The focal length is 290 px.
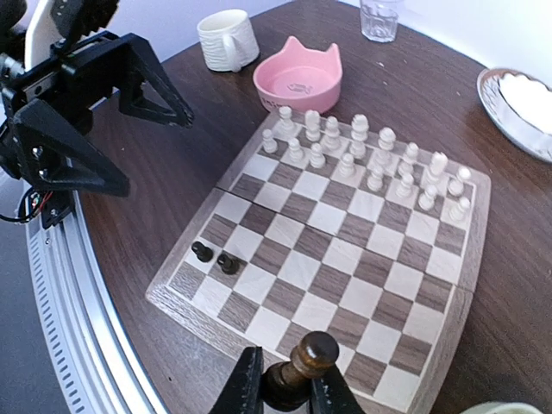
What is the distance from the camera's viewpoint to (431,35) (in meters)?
0.489

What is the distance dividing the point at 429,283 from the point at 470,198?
0.357ft

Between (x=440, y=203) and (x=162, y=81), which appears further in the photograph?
(x=440, y=203)

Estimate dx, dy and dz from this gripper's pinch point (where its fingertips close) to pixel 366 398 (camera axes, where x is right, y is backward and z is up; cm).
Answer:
(6.9, -10.3, -10.2)

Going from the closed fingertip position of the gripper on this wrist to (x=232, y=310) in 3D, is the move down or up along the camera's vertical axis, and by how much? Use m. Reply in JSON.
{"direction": "down", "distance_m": 0.041}

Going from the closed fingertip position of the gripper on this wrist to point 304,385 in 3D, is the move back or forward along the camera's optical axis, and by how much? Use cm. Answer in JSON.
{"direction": "back", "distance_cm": 2.6}

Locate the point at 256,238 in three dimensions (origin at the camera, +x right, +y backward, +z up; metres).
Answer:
(-0.023, -0.282, -0.033)

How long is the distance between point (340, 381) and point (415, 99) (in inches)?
16.62

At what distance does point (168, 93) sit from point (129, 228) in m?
0.217

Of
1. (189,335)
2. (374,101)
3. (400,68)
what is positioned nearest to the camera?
(189,335)

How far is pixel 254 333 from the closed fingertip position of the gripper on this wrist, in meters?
0.157

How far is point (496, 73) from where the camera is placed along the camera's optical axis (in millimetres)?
353

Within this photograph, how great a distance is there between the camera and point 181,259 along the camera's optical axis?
0.281 metres

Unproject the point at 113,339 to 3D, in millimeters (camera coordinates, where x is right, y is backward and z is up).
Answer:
(-187, -268, -152)

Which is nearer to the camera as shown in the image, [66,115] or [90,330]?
[66,115]

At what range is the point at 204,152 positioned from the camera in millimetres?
386

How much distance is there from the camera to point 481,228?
0.249 m

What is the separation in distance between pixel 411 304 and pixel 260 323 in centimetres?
13.3

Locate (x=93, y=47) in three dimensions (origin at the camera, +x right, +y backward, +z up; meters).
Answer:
(-0.130, -0.154, 0.109)

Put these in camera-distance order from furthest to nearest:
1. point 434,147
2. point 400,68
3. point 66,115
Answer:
1. point 400,68
2. point 434,147
3. point 66,115

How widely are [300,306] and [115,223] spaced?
267 millimetres

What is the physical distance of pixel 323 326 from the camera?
0.232 meters

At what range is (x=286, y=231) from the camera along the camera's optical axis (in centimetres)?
28.1

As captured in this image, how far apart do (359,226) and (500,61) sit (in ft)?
1.533

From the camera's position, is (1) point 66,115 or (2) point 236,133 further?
(2) point 236,133

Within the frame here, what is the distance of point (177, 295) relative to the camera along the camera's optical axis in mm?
263

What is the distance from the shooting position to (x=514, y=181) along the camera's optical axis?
0.295 meters
